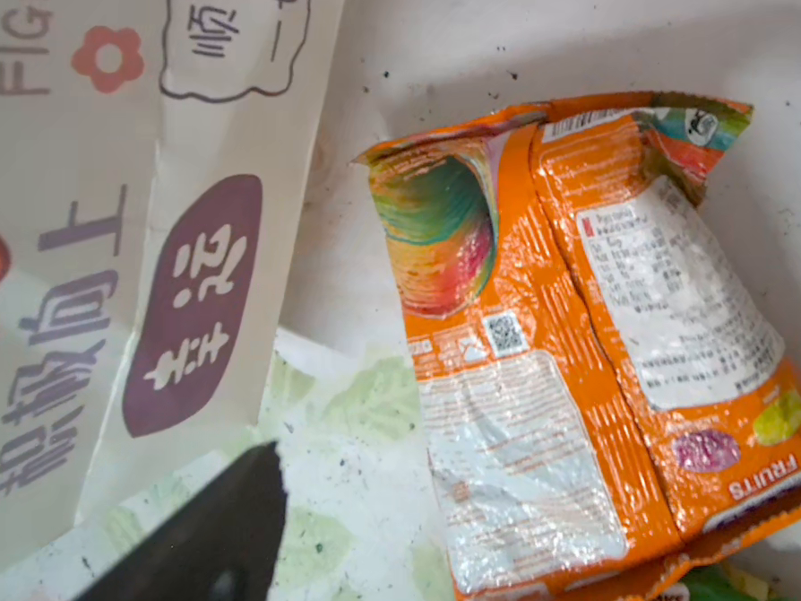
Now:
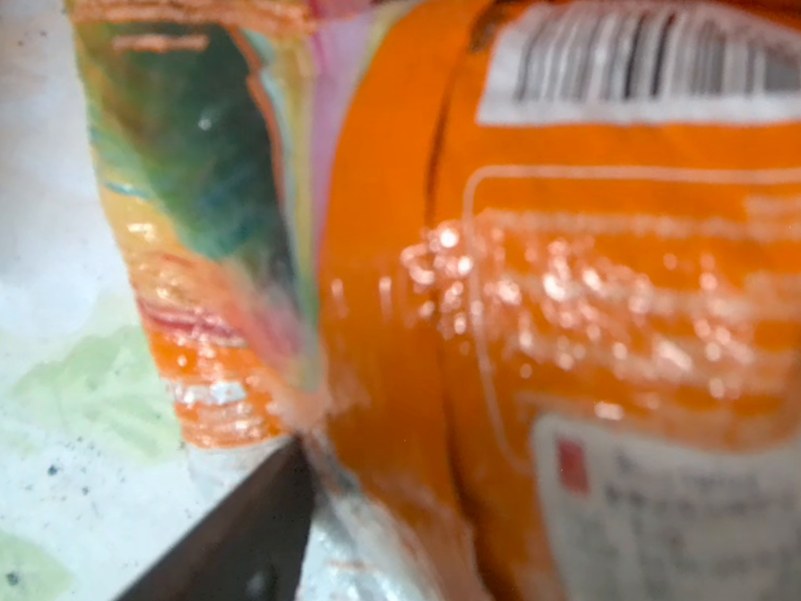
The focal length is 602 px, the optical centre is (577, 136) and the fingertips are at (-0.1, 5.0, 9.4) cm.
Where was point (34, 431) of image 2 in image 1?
[333, 438]
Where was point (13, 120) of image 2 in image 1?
[327, 261]
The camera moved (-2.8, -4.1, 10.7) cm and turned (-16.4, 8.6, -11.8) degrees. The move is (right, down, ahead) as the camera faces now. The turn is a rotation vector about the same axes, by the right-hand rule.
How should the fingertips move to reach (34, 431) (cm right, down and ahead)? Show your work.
Match in image 1: (333, 438)
Lens distortion: small
Corrected for the turn = (333, 438) rotated by (16.4, -8.6, 11.8) degrees = (207, 198)
Shift in y = 198 − 431 = -233 px
Pixels from centre = 198 − 136 = 62 px
Depth = (focal length × move down − pixels from centre × move ahead) / shift = (602 × (-4.1) − 62 × 10.7) / (-233) = (-2468.2 − 663.4) / (-233) = -3131.6 / (-233) = 13.4 cm
Right of the camera ≈ -12.1 cm
Down from the camera ≈ 6.1 cm
Offset = (right, down, depth) − fingertips = (-12.1, 6.1, 13.4) − (-0.1, 5.0, 9.4) = (-12.0, 1.1, 4.0) cm
Between the fingers? no
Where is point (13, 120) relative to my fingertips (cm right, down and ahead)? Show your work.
Match in image 1: (327, 261)
Lens distortion: small
Corrected for the turn = (327, 261) rotated by (16.4, -8.6, 11.8) degrees = (211, 23)
Shift in x = 211 − 13 = 198 px
Pixels from centre = 211 − 577 = -366 px
Depth = (focal length × move right − pixels from centre × move ahead) / shift = (602 × (-2.8) − (-366) × 10.7) / 198 = (-1685.6 − (-3916.2)) / 198 = 2230.6 / 198 = 11.3 cm
Right of the camera = (x − centre x) × depth / focal length = (13 − 577) × 11.3 / 602 = -10.6 cm
Down from the camera = (y − centre y) × depth / focal length = (120 − 136) × 11.3 / 602 = -0.3 cm
Offset = (right, down, depth) − fingertips = (-10.6, -0.3, 11.3) − (-0.1, 5.0, 9.4) = (-10.5, -5.3, 1.9) cm
Between the fingers? no
